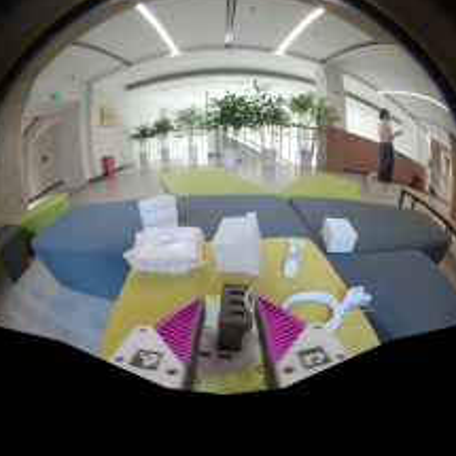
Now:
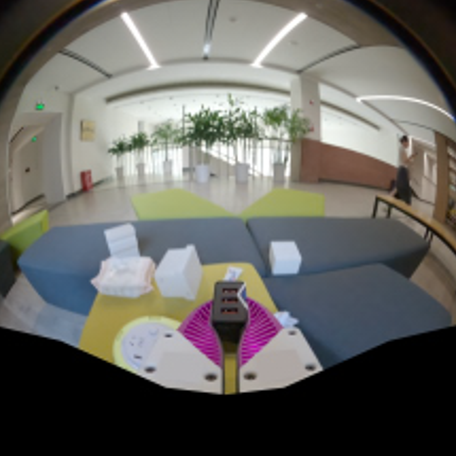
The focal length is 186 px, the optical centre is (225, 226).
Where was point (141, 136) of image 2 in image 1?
[164, 122]
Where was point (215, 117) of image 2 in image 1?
[241, 102]
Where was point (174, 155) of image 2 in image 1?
[199, 141]
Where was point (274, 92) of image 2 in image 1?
[298, 81]
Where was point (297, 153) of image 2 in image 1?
[324, 142]
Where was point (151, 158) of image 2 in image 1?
[175, 143]
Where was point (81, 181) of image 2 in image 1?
[103, 166]
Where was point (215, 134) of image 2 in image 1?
[242, 119]
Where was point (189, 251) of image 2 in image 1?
[253, 218]
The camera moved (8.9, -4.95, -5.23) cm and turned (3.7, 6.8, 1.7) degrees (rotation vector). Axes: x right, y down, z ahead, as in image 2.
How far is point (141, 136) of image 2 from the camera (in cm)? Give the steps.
Same point in image 1: (164, 122)
Lens distortion: too large to triangulate
Depth ~ 505.4 cm
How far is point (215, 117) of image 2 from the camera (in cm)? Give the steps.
Same point in image 1: (241, 102)
Lens distortion: too large to triangulate
Depth ~ 345.1 cm
